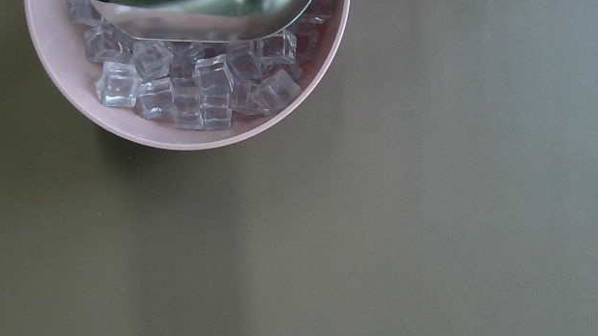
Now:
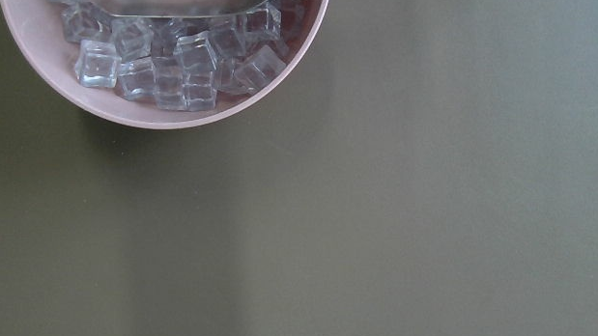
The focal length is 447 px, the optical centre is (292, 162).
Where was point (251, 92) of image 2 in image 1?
[266, 113]
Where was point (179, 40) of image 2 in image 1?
[197, 62]
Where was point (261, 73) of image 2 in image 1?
[276, 96]
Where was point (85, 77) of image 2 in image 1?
[107, 97]
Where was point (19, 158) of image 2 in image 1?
[36, 172]
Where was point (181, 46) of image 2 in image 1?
[199, 69]
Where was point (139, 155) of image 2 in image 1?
[154, 171]
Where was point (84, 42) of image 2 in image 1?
[106, 63]
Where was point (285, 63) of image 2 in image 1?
[300, 86]
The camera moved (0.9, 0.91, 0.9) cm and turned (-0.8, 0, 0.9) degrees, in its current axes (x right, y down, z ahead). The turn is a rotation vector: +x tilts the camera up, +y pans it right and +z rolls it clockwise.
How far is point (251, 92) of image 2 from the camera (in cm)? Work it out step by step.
Same point in image 1: (266, 113)
Lens distortion: small
Corrected for the turn = (266, 113) rotated by (0.8, 0, -0.9) degrees = (265, 107)
Parallax in y = 107 - 92 = 15 px
Pixels from centre = 107 - 162 = -55 px
Depth = (focal length × move down - pixels from centre × move ahead) / parallax = (447 × 0.91 - (-55) × 0.9) / 15 = (406.77 - (-49.5)) / 15 = 456.27 / 15 = 30.4 cm
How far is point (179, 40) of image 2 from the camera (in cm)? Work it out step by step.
Same point in image 1: (197, 62)
Lens distortion: small
Corrected for the turn = (197, 62) rotated by (0.8, 0, -0.9) degrees = (195, 57)
Parallax in y = 57 - 40 = 17 px
Pixels from centre = 57 - 162 = -105 px
Depth = (focal length × move down - pixels from centre × move ahead) / parallax = (447 × 0.91 - (-105) × 0.9) / 17 = (406.77 - (-94.5)) / 17 = 501.27 / 17 = 29.5 cm
